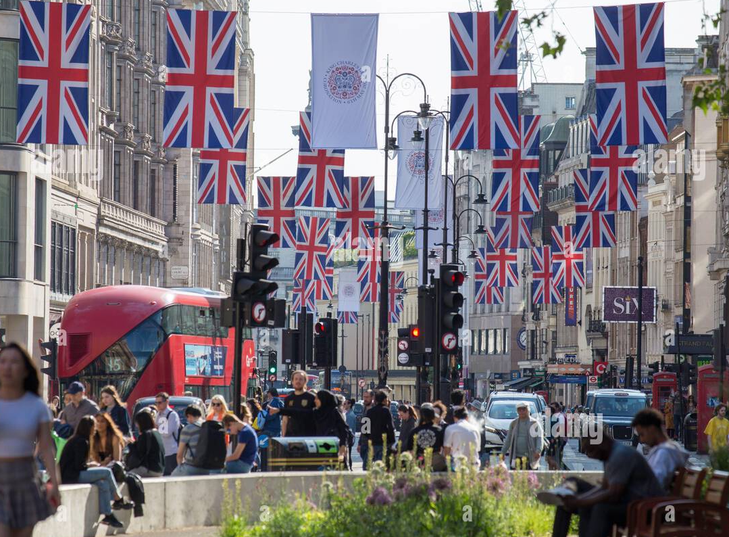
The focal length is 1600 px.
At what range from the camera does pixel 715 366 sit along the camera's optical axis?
27431 millimetres

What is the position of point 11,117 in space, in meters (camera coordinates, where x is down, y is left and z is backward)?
(-3.98, 9.30, -42.24)

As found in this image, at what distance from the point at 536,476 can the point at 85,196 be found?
139 feet

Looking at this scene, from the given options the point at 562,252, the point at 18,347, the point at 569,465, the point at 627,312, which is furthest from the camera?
the point at 627,312

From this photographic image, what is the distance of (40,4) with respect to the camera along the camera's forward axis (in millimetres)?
27548

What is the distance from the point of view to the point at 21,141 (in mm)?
27075

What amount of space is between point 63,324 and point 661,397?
28.5m

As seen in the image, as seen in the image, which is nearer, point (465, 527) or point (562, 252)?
point (465, 527)

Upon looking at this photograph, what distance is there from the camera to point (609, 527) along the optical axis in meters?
12.1

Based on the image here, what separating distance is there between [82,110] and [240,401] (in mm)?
7992

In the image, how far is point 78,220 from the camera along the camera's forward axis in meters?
56.5

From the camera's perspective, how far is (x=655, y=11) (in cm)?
2709

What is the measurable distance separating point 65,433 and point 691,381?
39.0m

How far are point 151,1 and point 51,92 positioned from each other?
44.7m

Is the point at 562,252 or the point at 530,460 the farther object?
the point at 562,252

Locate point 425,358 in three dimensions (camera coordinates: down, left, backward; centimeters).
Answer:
(199, -136, -3536)

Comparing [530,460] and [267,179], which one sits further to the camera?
[267,179]

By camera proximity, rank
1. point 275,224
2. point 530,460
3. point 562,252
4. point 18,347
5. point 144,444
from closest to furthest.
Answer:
1. point 18,347
2. point 144,444
3. point 530,460
4. point 275,224
5. point 562,252

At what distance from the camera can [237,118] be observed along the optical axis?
2962 centimetres

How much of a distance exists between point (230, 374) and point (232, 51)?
48.0ft

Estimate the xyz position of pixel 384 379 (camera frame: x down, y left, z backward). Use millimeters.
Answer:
(2710, -494, -38978)

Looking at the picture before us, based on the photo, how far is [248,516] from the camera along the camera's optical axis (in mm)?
15864

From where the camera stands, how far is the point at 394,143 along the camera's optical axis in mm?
47188
